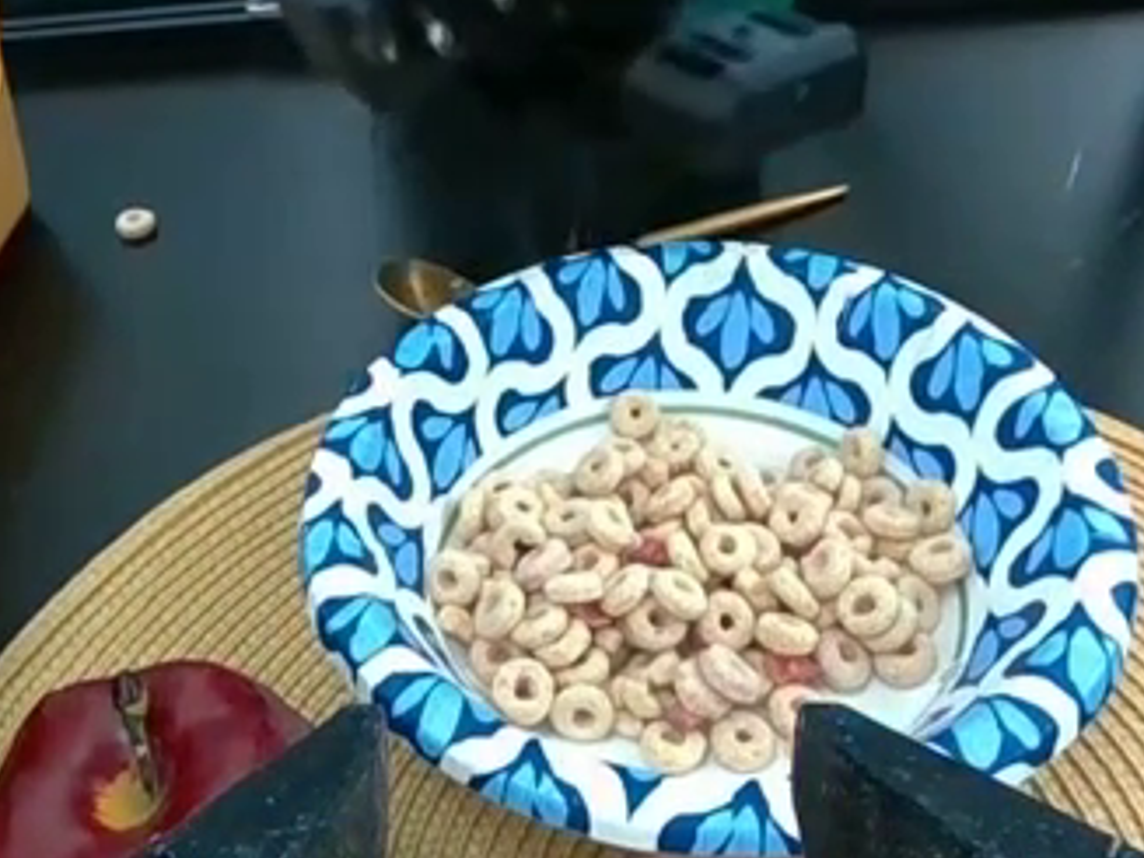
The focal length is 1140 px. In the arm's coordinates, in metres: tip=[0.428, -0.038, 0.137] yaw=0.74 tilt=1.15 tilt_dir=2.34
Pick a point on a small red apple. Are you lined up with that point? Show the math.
Small red apple: pixel (141, 740)
Going straight down, the gripper lands: below the picture
Gap right in the picture: about -0.068 m
Gap up in the picture: about 0.042 m
Picture right, in the arm's axes = (cos(yaw), sin(yaw)) = (cos(0.74), sin(0.74)) = (0.738, 0.674)
Picture up, in the arm's axes = (-sin(yaw), cos(yaw)) = (-0.674, 0.738)
Move = gap right * picture right + gap up * picture up = -0.068 * (0.738, 0.674) + 0.042 * (-0.674, 0.738) = (-0.078, -0.015) m
Goal = tip + move = (0.428, -0.038) + (-0.078, -0.015) = (0.350, -0.053) m
Length of the move = sqrt((-0.078)^2 + (-0.015)^2) = 0.079 m
Lined up (within 0.02 m)? 0.079 >= 0.02, so no
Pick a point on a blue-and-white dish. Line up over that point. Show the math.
Blue-and-white dish: pixel (785, 341)
Going straight down, the gripper lands: below the picture
Gap right in the picture: about 0.065 m
Gap up in the picture: about 0.200 m
Picture right, in the arm's axes = (cos(yaw), sin(yaw)) = (cos(0.74), sin(0.74)) = (0.738, 0.674)
Picture up, in the arm's axes = (-sin(yaw), cos(yaw)) = (-0.674, 0.738)
Move = gap right * picture right + gap up * picture up = 0.065 * (0.738, 0.674) + 0.200 * (-0.674, 0.738) = (-0.087, 0.191) m
Goal = tip + move = (0.428, -0.038) + (-0.087, 0.191) = (0.341, 0.153) m
Length of the move = sqrt((-0.087)^2 + 0.191^2) = 0.210 m
Lined up already (within 0.02 m)? 0.210 >= 0.02, so no
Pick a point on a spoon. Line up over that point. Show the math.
Spoon: pixel (414, 281)
Going straight down, the gripper lands: below the picture
Gap right in the picture: about -0.044 m
Gap up in the picture: about 0.278 m
Picture right, in the arm's axes = (cos(yaw), sin(yaw)) = (cos(0.74), sin(0.74)) = (0.738, 0.674)
Picture up, in the arm's axes = (-sin(yaw), cos(yaw)) = (-0.674, 0.738)
Move = gap right * picture right + gap up * picture up = -0.044 * (0.738, 0.674) + 0.278 * (-0.674, 0.738) = (-0.220, 0.176) m
Goal = tip + move = (0.428, -0.038) + (-0.220, 0.176) = (0.208, 0.138) m
Length of the move = sqrt((-0.220)^2 + 0.176^2) = 0.282 m
Lined up already (within 0.02 m)? 0.282 >= 0.02, so no
